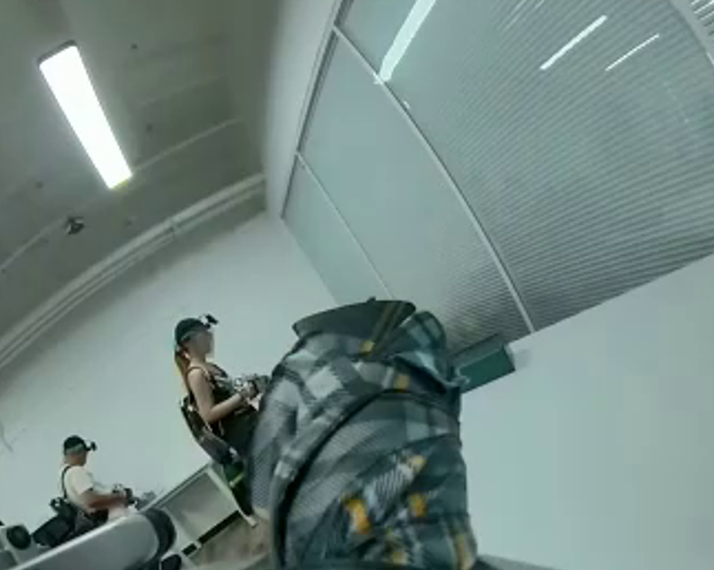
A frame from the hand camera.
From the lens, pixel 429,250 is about 185.9 cm away.
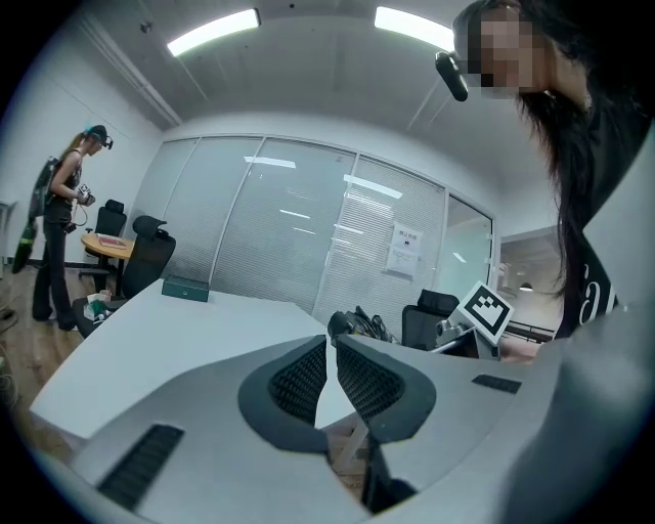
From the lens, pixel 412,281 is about 137.1 cm away.
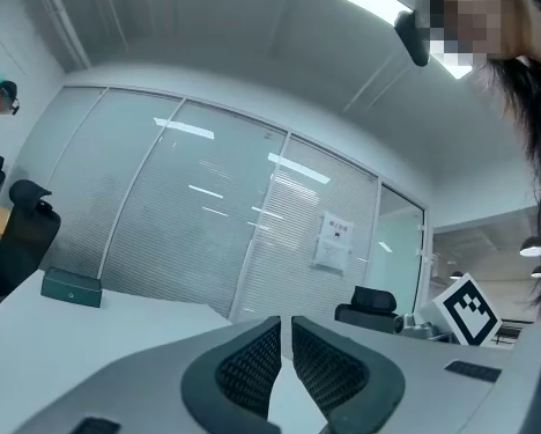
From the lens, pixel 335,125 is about 178.6 cm away.
